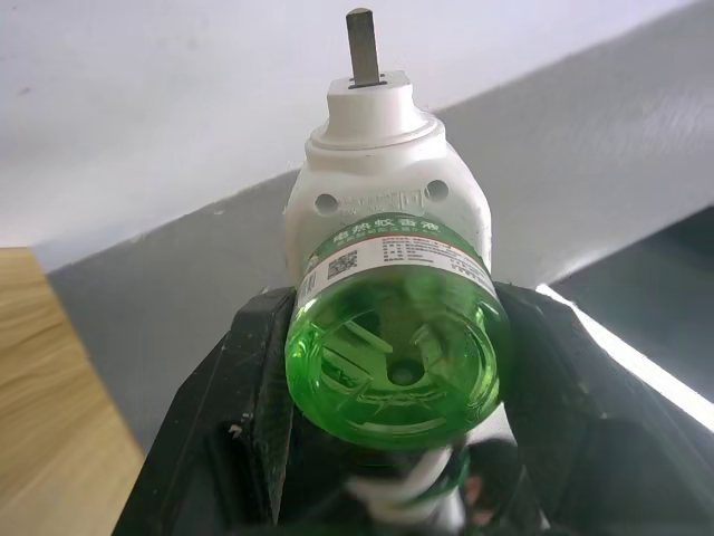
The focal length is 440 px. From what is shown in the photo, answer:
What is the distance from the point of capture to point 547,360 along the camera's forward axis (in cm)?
7.0

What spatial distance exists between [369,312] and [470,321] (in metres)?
0.017

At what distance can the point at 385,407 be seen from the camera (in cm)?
8.4

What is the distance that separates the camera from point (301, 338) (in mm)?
77

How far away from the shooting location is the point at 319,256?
8.8cm

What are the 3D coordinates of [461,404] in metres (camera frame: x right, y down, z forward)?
(0.020, 0.026, 0.083)

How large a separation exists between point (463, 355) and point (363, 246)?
0.026 meters

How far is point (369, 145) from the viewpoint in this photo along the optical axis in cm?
9.7

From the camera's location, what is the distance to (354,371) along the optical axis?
8.1cm

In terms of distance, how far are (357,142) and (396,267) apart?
37 mm

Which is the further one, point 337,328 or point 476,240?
point 476,240

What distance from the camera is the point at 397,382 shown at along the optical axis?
3.23 inches

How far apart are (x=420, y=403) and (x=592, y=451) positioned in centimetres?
3.1

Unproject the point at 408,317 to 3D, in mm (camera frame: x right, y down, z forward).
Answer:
(9, 9, 76)

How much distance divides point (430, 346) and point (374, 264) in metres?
0.018

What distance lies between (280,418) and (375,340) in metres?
0.021

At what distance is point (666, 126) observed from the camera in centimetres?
74.4

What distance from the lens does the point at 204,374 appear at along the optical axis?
6.9 cm

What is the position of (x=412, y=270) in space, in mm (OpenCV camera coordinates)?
(9, 1, 73)

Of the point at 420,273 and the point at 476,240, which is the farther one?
the point at 476,240
